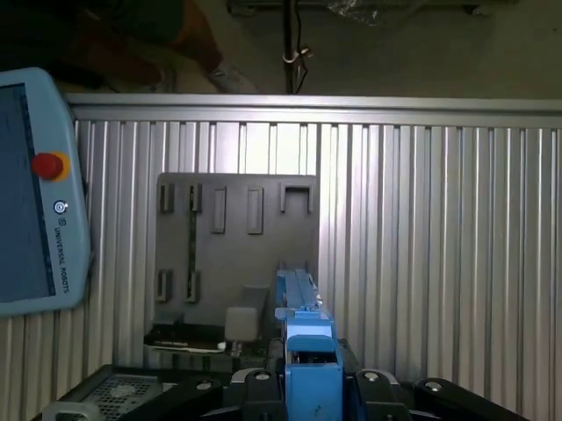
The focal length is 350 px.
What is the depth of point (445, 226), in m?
0.434
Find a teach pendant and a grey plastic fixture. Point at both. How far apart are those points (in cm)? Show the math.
Teach pendant: at (35, 183), depth ≈ 41.4 cm
Grey plastic fixture: at (237, 246), depth ≈ 43.1 cm
Offset across the image ≈ 25.5 cm
Depth offset = 43.1 - 41.4 = 1.7 cm
Straight-line distance = √(offset across the image² + depth offset²) = √(25.5² + 1.7²) = 25.6 cm
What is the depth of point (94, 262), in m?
0.442
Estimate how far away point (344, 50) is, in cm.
124.5
